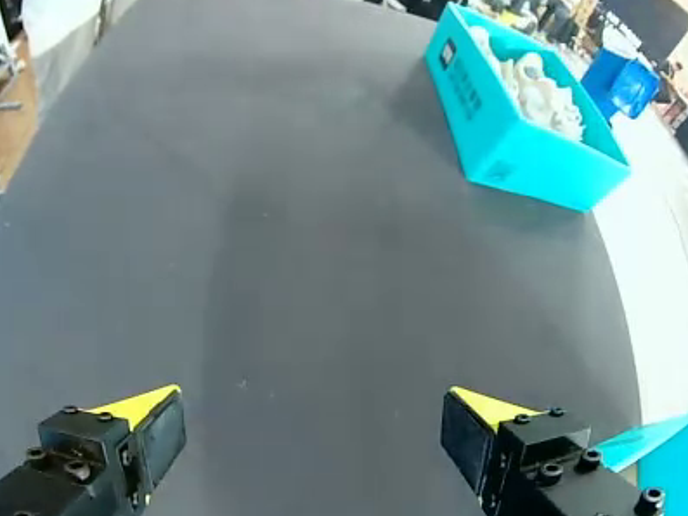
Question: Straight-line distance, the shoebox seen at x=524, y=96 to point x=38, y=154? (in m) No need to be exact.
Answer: 0.82m

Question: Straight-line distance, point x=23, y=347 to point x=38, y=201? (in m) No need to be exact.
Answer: 0.18m

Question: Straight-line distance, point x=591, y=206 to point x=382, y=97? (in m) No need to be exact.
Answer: 0.44m

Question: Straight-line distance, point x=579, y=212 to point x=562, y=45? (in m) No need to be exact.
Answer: 5.08m

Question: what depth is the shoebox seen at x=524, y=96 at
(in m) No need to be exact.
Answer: 0.60m

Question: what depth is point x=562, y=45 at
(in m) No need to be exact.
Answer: 3.81m

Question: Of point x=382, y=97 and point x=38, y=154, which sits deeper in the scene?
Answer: point x=382, y=97

